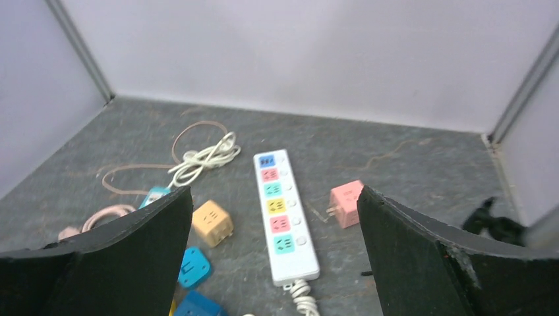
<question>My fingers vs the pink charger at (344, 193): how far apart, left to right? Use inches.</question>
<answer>right: 4.9 inches</answer>
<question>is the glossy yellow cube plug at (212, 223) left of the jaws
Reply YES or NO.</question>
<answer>YES</answer>
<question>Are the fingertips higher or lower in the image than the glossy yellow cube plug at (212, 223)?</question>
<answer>higher</answer>
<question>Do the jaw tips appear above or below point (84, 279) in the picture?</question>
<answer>above</answer>
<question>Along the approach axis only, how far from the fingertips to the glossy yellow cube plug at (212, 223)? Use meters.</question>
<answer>roughly 0.152 meters</answer>
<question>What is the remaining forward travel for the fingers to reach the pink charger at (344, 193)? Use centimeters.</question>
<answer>roughly 20.5 centimeters</answer>
